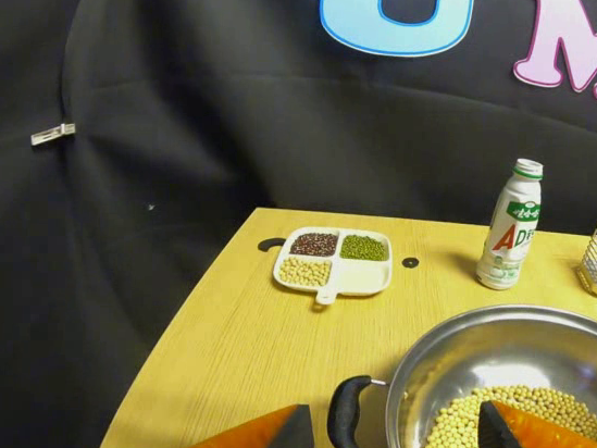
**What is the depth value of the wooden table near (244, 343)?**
360 millimetres.

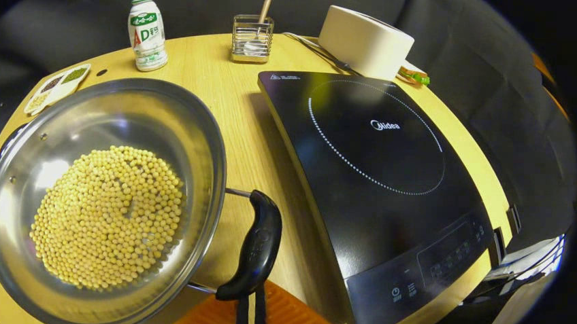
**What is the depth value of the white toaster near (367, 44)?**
369 millimetres.

